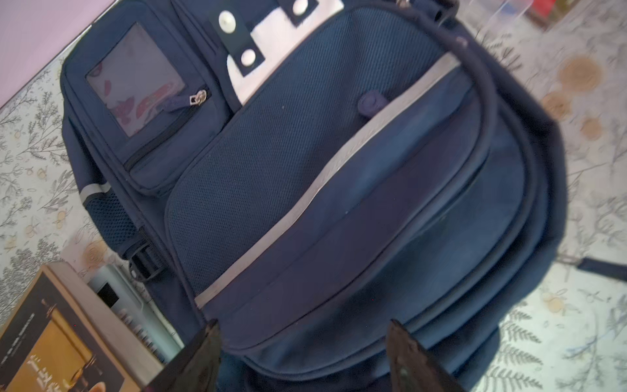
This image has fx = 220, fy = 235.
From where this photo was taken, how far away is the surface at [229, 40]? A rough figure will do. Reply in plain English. The image puts the surface at [229, 40] at a depth of 19 cm.
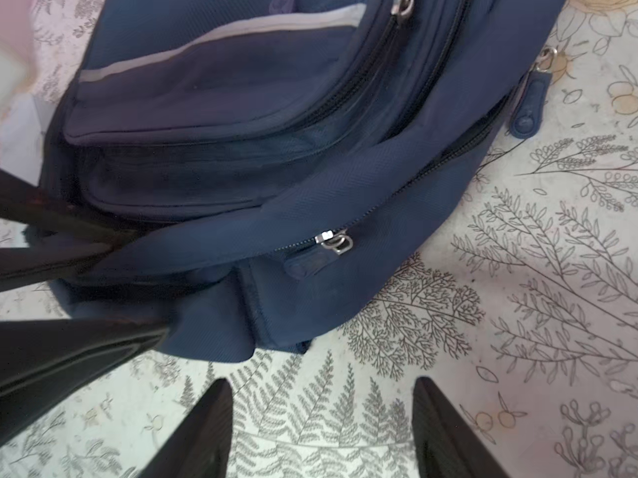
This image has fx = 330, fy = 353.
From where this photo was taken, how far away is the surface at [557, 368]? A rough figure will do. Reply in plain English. The image puts the surface at [557, 368] at a depth of 14 cm.
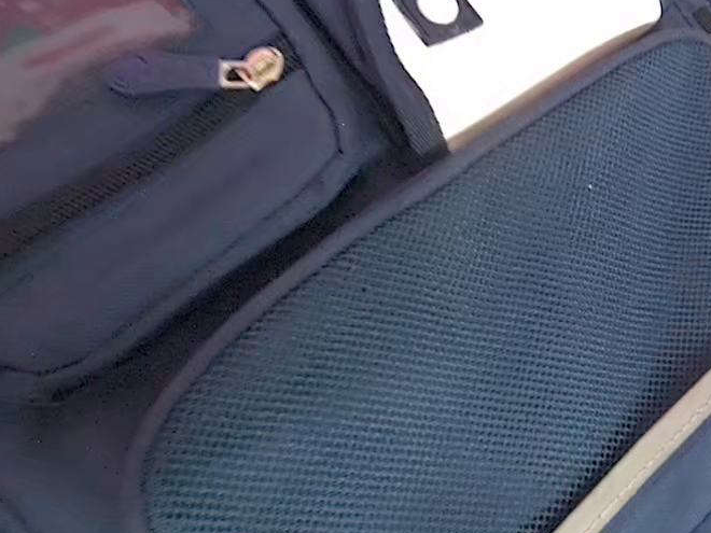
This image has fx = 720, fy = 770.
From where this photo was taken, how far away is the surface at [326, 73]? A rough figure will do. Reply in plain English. The image puts the surface at [326, 73] at a depth of 25 cm.
